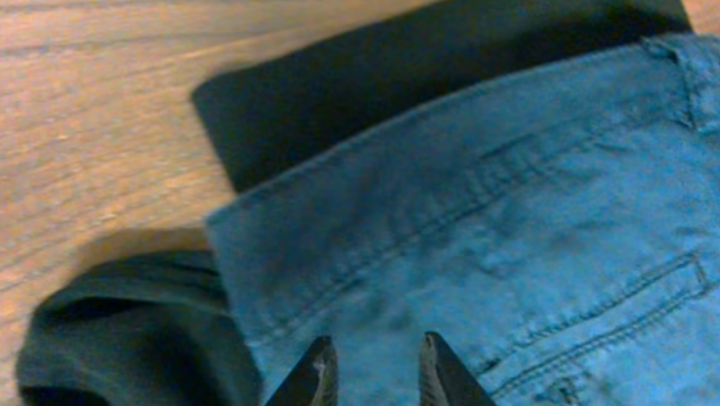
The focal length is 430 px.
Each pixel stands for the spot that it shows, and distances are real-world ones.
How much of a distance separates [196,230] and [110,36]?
0.245 ft

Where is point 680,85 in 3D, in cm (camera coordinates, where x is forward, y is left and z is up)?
(16.2, -12.5, 4.6)

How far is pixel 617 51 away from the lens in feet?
0.527

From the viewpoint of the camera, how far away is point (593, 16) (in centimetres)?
18.2

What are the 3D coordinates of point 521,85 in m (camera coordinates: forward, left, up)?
(0.154, -0.059, 0.043)

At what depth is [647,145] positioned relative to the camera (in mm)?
159

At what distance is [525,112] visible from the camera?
15.4 cm

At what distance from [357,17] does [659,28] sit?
5.36 inches

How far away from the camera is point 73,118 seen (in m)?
0.152

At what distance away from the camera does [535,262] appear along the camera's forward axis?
150mm

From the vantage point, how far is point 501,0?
175 mm

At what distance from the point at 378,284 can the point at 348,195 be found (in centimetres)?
3.1

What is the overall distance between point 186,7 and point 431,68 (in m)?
0.094

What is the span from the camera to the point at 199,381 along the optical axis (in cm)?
14.1

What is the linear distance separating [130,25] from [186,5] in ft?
0.068

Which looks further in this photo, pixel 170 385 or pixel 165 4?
pixel 165 4

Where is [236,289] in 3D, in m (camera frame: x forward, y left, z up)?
(0.136, 0.038, -0.027)

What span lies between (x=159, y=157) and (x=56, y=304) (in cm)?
5.7

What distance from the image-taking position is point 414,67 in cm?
16.7

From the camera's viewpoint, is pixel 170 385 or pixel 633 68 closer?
pixel 170 385
